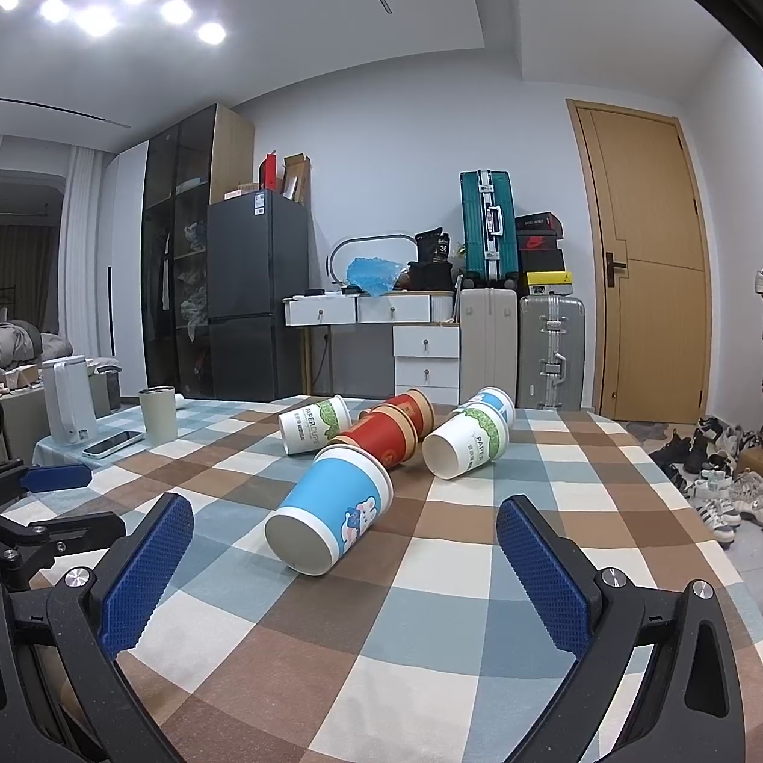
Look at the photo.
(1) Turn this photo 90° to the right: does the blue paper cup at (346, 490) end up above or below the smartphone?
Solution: Below
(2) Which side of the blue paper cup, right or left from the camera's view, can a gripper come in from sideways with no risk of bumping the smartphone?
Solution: Right
